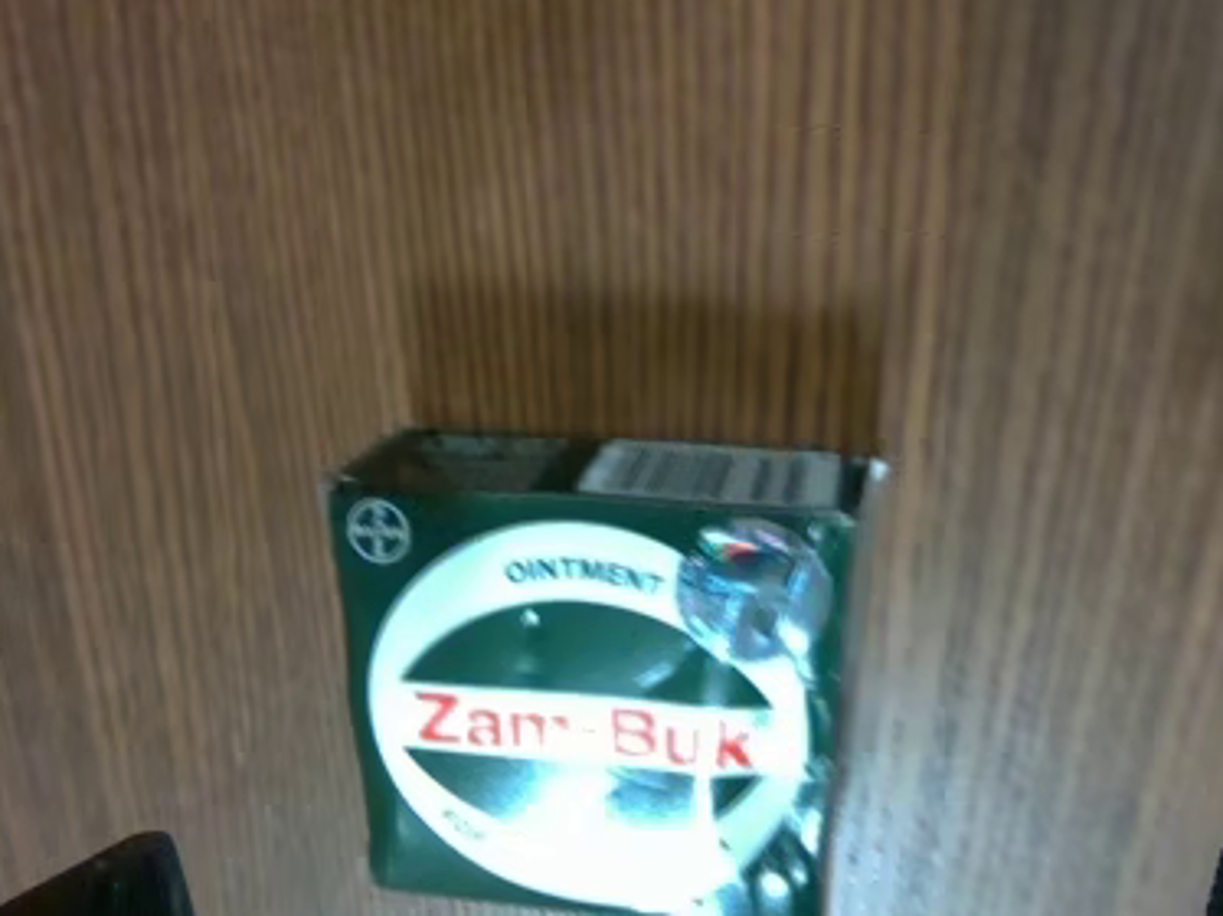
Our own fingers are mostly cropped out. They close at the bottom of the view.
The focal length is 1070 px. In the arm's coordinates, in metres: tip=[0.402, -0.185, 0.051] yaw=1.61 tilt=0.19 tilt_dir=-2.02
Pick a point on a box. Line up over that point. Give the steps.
Box: at (600, 583)
Where the gripper would land: (777, 690)
Error right in the image: about -0.021 m
Error up in the image: about 0.013 m
Image right, in the arm's axes = (cos(yaw), sin(yaw)) = (cos(1.61), sin(1.61)) = (-0.039, 0.999)
Image up, in the arm's axes = (-sin(yaw), cos(yaw)) = (-0.999, -0.039)
Move = error right * image right + error up * image up = -0.021 * (-0.039, 0.999) + 0.013 * (-0.999, -0.039) = (-0.012, -0.021) m
Goal = tip + move = (0.402, -0.185) + (-0.012, -0.021) = (0.390, -0.206) m
Length of the move = sqrt((-0.012)^2 + (-0.021)^2) = 0.024 m
Lined up to begin with (within 0.02 m)? 0.024 >= 0.02, so no
